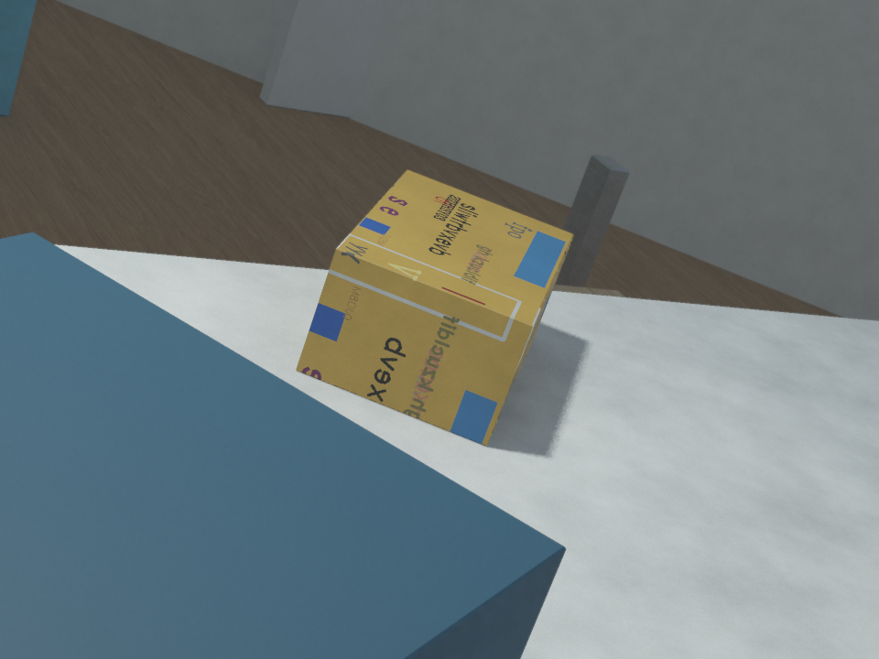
Please report the distance between the lens and the box seen at (435, 305).

30.2 in

Which lies at the greater depth: point (363, 603) or point (198, 60)?

point (198, 60)

Checking: how far is point (316, 642) from my camera right now?

16.5 in

What distance is point (371, 545) from the camera at?

18.5 in

Need depth of point (602, 59) from the camera.

147.1 in

Point (189, 568) is how far from the camera?

16.9 in

